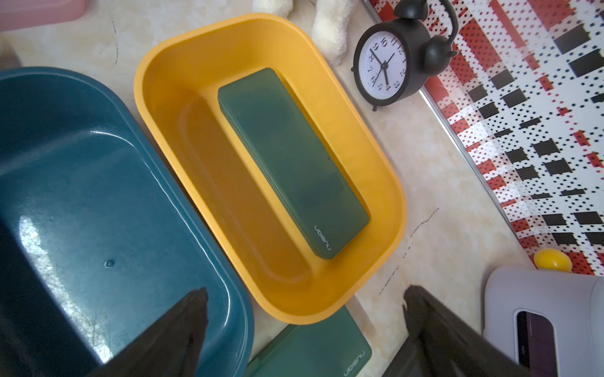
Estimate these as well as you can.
How far is point <478, 77> beyond point <77, 66> as seen from the camera (cm)? No need to be exact. -> 12 centimeters.
What depth would a depth sensor at the camera report for point <415, 15> (cm)? No need to be exact. -> 23 centimeters.
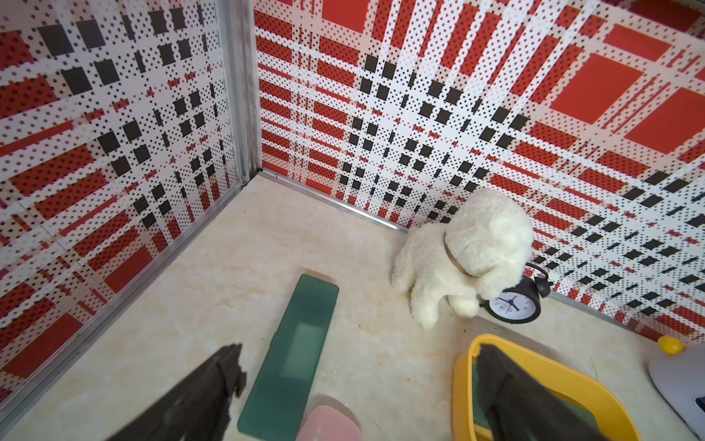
How far is point <358, 252> beyond point <140, 323> as seen from the camera (cm)? No need to be exact. -> 16 centimeters.
What depth would a depth sensor at the camera report for point <299, 318> (cm)? No need to be exact. -> 36 centimeters.
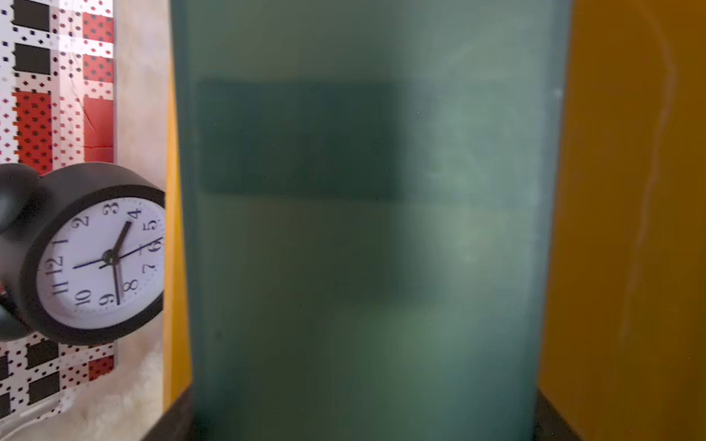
How far is point <34, 20> beyond point <413, 28> as seen from the camera (cm)? No need to be exact. -> 22 centimeters.
What depth would a depth sensor at the camera report for point <36, 367> (cm)? No need to be exact. -> 33 centimeters.
